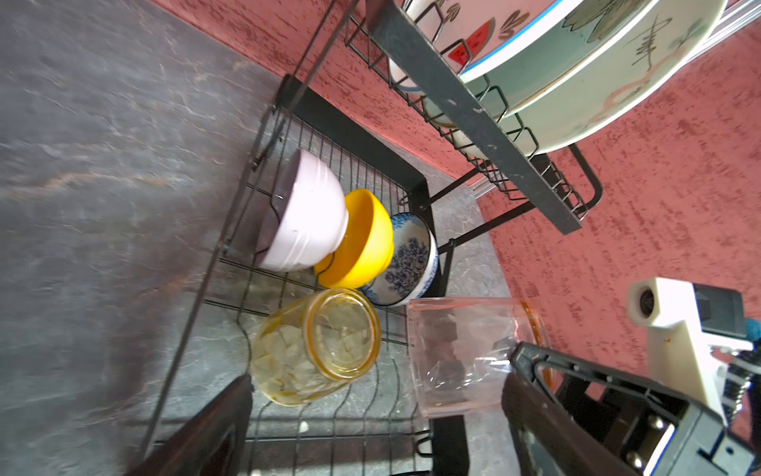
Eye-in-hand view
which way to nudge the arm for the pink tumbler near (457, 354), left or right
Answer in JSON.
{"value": "right"}
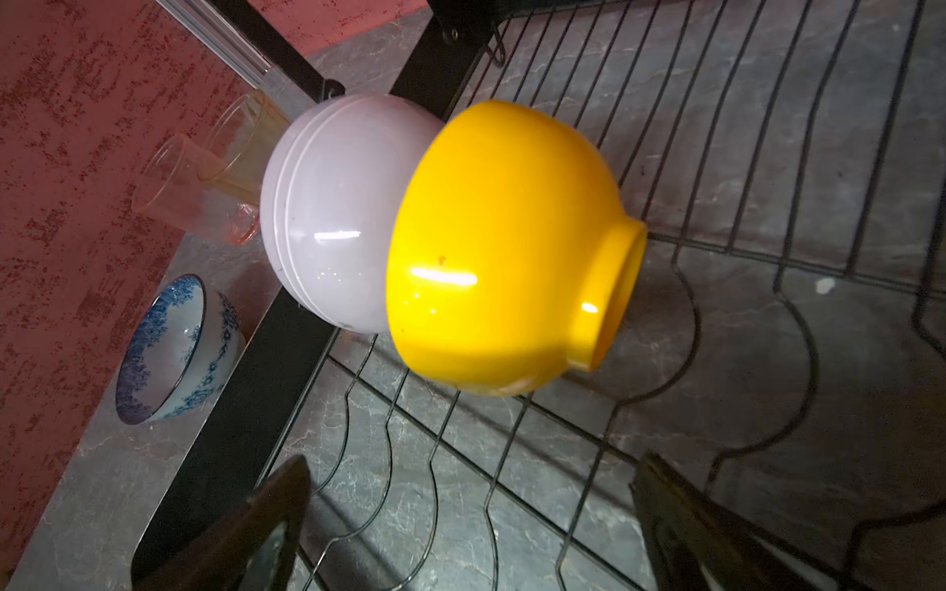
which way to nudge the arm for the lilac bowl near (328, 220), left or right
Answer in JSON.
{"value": "left"}
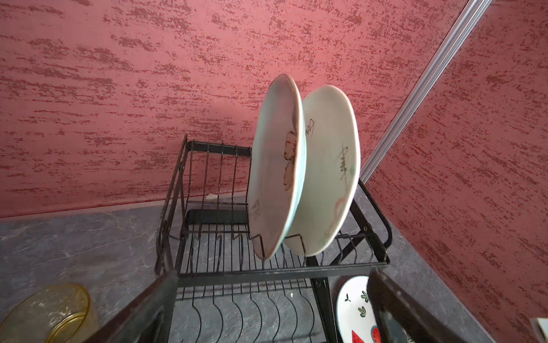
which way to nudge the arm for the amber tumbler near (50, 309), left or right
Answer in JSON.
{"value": "left"}
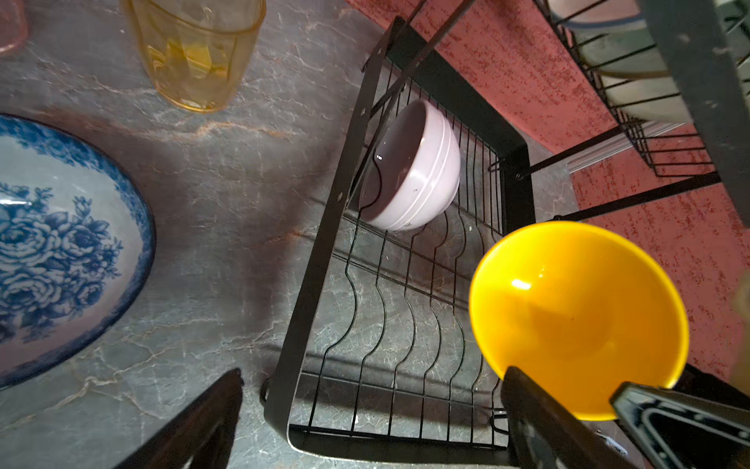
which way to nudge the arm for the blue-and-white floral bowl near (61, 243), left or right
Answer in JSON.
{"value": "left"}
